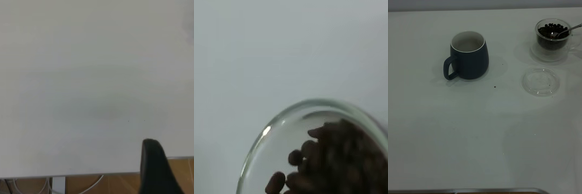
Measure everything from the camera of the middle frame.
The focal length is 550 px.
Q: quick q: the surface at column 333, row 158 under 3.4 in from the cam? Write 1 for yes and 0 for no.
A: 0
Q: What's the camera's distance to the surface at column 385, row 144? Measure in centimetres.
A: 18.5 cm.
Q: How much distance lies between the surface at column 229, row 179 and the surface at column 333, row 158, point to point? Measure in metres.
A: 0.168 m.
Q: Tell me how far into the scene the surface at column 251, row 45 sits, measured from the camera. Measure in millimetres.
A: 362 mm.
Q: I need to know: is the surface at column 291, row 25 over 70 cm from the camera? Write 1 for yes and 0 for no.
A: 0
